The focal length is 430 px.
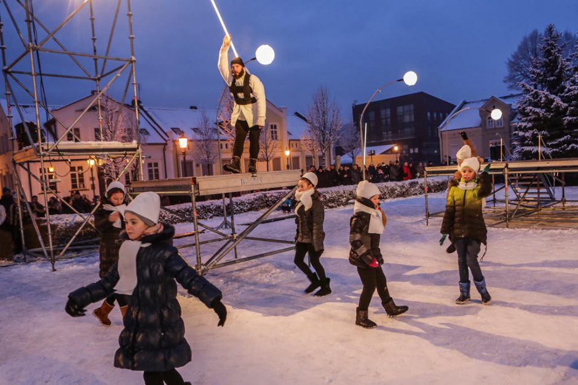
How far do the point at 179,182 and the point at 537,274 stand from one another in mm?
6047

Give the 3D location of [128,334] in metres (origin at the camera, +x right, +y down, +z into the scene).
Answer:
(-1.18, 1.04, 3.12)

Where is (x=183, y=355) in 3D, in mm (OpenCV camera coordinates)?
(-775, 1197, 3123)

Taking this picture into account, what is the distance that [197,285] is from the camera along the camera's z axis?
308 centimetres

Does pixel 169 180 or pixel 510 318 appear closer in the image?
pixel 510 318

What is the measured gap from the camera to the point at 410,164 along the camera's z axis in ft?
96.2

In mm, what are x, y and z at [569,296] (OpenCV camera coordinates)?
(3871, 1433, 5863)

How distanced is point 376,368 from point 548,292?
348 cm

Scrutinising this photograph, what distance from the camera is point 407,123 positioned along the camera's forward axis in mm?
66000

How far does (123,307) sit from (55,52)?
6523 millimetres

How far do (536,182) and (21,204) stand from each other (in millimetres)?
16216

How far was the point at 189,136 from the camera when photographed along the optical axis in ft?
118

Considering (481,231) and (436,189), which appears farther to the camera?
(436,189)

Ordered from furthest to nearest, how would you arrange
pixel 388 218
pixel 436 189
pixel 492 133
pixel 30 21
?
1. pixel 492 133
2. pixel 436 189
3. pixel 388 218
4. pixel 30 21

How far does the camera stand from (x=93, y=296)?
319cm

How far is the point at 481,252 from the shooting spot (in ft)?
29.0

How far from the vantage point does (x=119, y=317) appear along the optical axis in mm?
6172

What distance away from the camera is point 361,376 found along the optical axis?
3.97 m

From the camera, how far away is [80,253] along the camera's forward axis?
37.4 feet

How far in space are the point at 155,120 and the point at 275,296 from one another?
31.4 m

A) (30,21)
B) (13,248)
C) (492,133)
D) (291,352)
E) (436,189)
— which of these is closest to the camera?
(291,352)

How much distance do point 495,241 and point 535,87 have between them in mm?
22426

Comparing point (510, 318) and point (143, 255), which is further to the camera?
point (510, 318)
